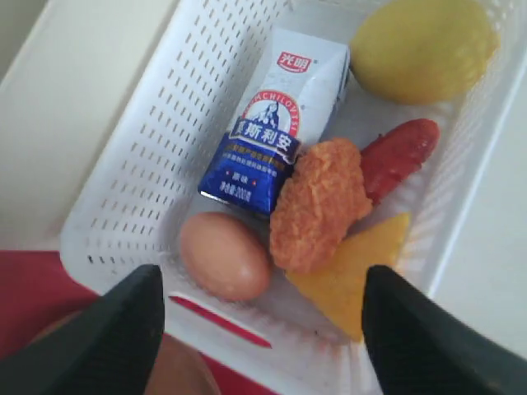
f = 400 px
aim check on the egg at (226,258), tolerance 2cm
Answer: No.
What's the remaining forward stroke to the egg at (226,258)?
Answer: Approximately 8.1cm.
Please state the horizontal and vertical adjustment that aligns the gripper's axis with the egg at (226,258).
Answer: Left by 1.9cm; down by 3.7cm.
